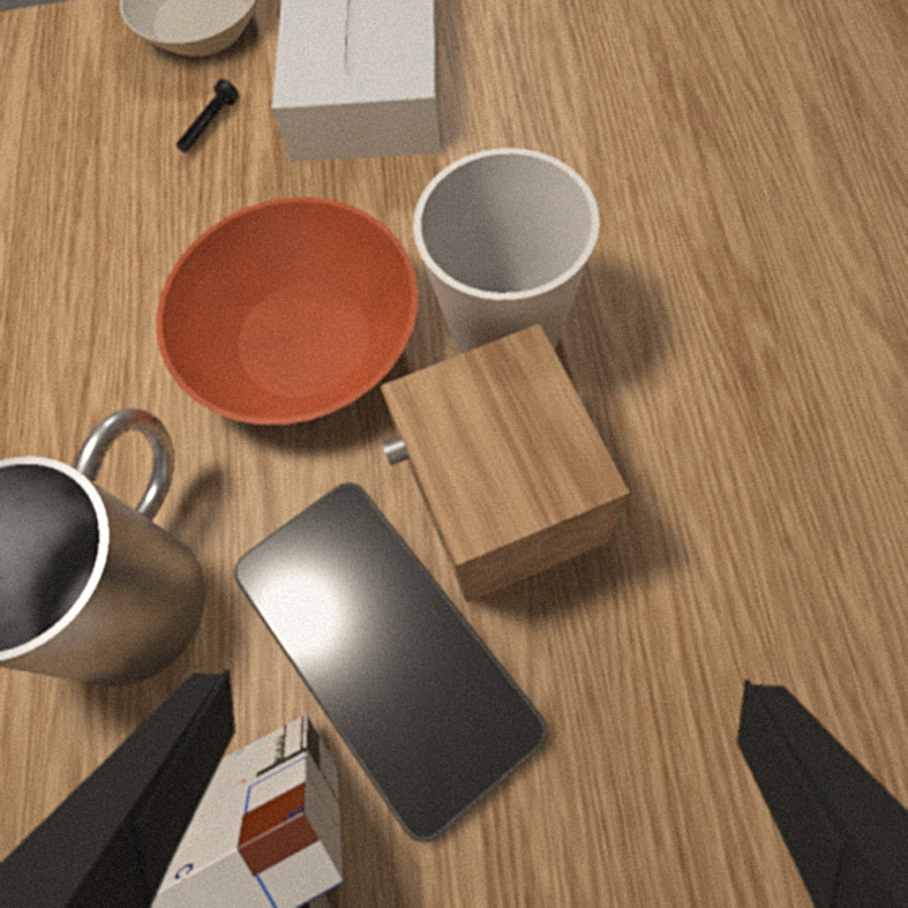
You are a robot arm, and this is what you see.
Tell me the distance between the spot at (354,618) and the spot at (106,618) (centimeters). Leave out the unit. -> 10.7
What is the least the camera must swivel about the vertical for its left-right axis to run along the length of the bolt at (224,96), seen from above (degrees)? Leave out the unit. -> 62
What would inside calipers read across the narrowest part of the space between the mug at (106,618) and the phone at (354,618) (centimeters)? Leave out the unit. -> 1.6
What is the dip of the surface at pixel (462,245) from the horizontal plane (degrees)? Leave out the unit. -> 83
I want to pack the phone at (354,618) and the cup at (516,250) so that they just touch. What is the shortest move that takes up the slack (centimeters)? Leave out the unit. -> 8.5
